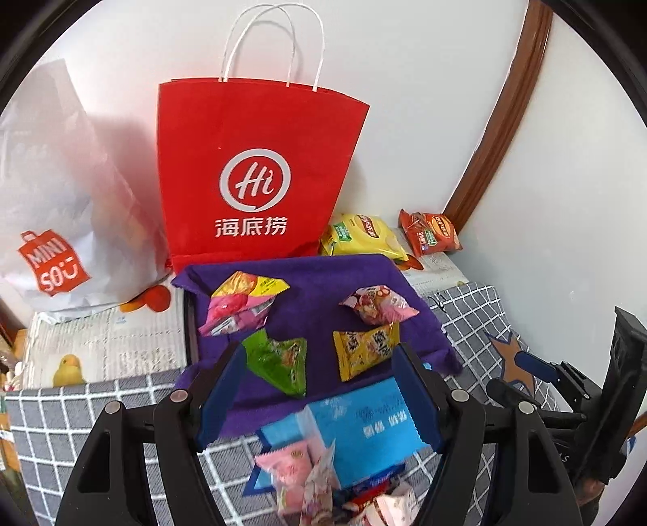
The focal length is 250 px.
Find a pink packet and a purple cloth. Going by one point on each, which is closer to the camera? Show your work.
Pink packet: pixel (376, 303), depth ~ 32.6 cm
Purple cloth: pixel (323, 291), depth ~ 37.7 cm
Compare the depths: 32.6 < 37.7
Answer: pink packet
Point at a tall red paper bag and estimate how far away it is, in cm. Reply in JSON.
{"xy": [250, 174], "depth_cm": 25.8}
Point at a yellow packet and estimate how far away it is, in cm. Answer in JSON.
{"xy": [364, 352], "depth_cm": 28.1}
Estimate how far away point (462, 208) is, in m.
0.61
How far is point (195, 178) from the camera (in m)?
0.23
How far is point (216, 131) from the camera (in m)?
0.20
